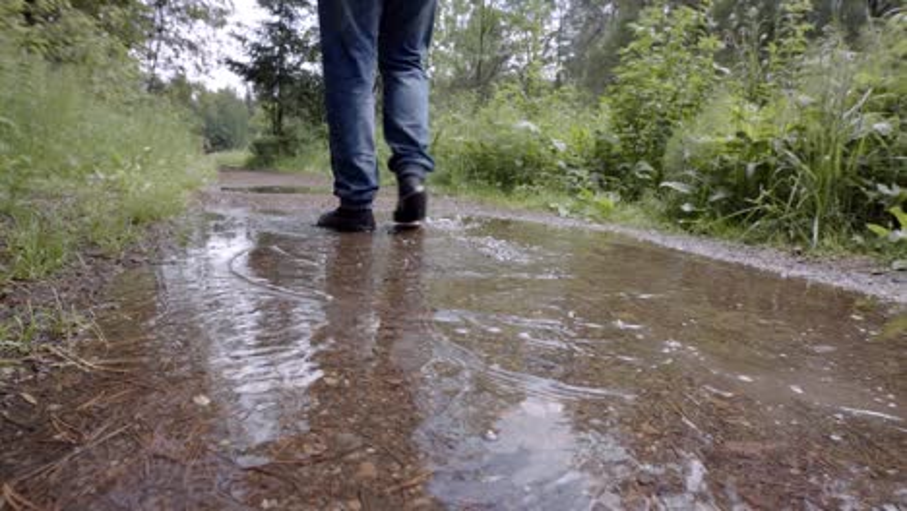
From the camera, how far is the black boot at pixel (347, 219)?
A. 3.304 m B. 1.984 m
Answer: B.
